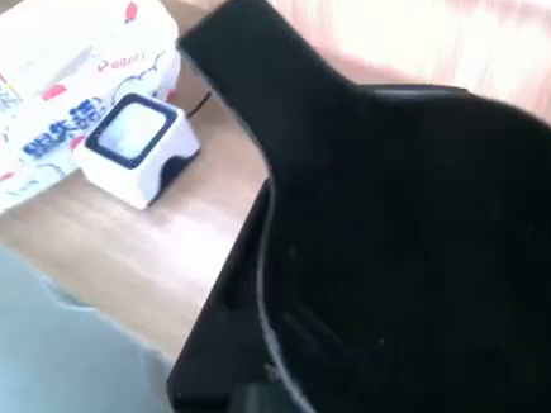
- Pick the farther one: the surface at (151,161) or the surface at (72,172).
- the surface at (72,172)
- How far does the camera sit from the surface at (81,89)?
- about 48.3 cm
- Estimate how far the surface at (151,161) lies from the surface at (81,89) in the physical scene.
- about 11.2 cm
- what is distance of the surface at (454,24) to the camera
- about 46.8 cm
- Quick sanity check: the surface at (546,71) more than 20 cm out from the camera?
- yes
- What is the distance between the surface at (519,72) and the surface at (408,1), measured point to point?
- about 15.9 cm
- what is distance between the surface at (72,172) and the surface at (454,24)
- about 51.2 cm
